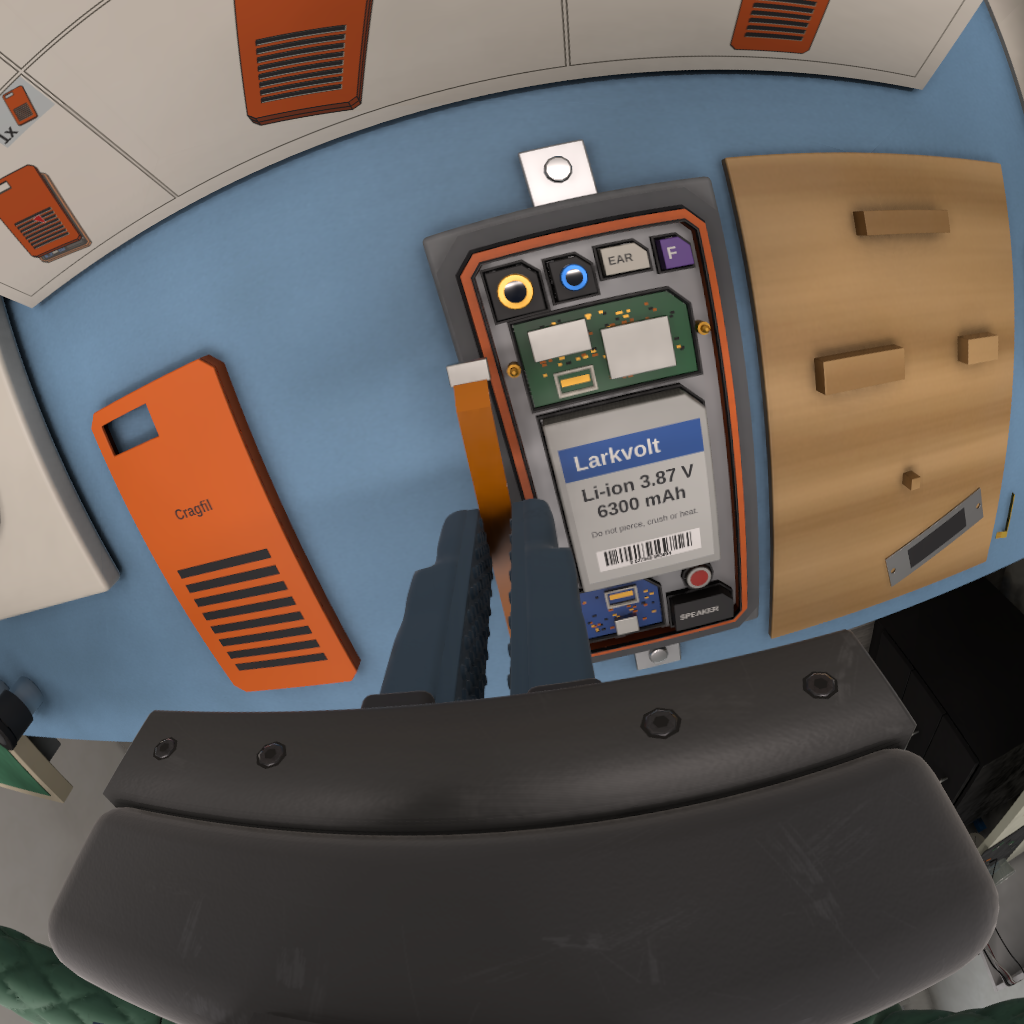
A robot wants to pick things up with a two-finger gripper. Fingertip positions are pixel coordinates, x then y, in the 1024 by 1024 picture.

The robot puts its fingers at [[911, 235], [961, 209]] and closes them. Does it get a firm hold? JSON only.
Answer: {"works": false, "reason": "finger_hits_object"}

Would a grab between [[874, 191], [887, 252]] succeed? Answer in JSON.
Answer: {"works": true}

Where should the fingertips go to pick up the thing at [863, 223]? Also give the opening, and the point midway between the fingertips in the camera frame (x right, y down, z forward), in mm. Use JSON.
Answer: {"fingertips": [[893, 183], [905, 259]], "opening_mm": 33, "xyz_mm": [159, -119, 150]}

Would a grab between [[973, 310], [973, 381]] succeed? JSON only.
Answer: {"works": true}

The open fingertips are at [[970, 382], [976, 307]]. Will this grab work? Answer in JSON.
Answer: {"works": true}

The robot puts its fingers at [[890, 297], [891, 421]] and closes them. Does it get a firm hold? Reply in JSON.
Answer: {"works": true}

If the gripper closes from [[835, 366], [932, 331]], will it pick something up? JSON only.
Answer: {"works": false, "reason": "finger_hits_object"}

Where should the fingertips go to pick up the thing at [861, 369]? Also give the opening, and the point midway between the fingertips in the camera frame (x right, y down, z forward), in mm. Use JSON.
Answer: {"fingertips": [[855, 323], [859, 409]], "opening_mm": 38, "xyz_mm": [144, -60, 180]}

